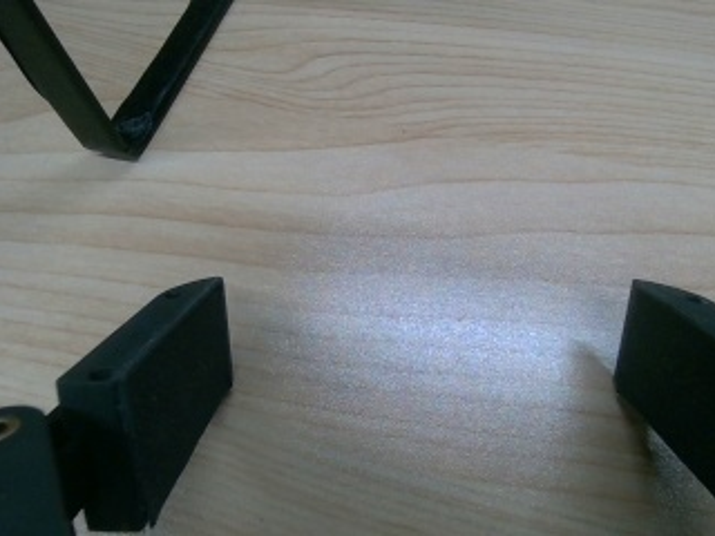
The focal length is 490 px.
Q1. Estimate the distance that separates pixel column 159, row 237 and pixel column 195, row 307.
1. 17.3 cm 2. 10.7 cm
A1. 2

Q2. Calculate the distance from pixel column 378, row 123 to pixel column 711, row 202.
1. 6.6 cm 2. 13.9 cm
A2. 2

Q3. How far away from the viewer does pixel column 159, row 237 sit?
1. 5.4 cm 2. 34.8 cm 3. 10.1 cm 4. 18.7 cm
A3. 4

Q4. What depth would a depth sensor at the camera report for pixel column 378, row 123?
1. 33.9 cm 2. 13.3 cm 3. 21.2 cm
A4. 3

